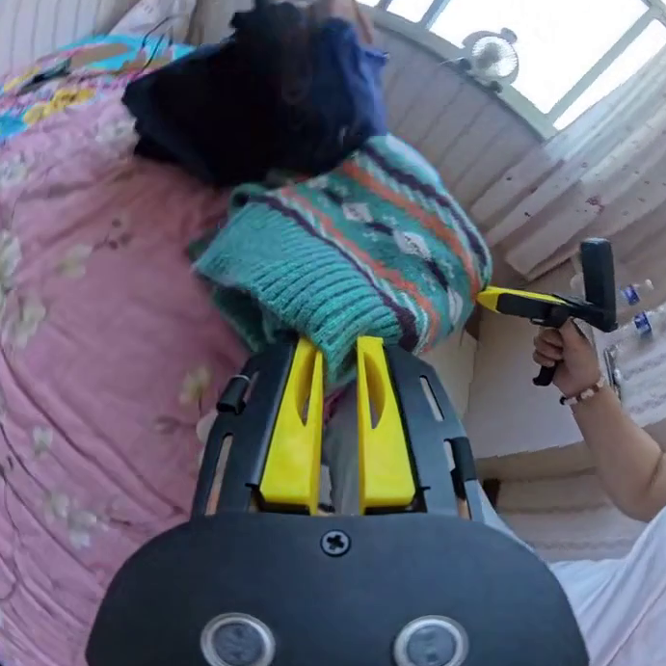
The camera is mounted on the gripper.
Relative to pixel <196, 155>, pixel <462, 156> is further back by 77 centimeters.
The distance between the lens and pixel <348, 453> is 30 centimeters.
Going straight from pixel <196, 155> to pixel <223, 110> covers 9 centimeters.
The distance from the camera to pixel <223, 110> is 30 centimeters.
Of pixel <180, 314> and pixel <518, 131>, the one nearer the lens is pixel <180, 314>.
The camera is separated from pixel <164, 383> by 24 centimeters.
